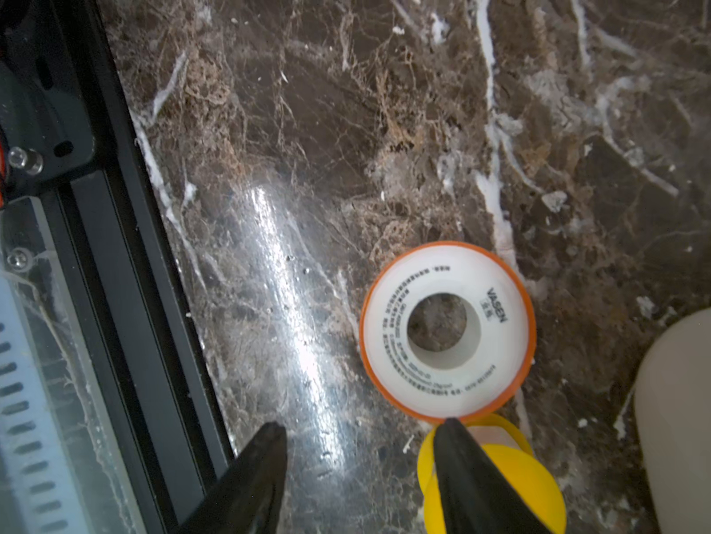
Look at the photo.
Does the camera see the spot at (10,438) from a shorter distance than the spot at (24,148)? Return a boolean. false
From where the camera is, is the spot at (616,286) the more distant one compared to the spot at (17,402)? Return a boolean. false
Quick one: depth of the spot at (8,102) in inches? 5.9
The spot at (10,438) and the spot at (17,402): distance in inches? 0.8
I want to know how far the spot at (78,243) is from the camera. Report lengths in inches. 6.3
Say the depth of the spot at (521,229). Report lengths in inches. 5.6
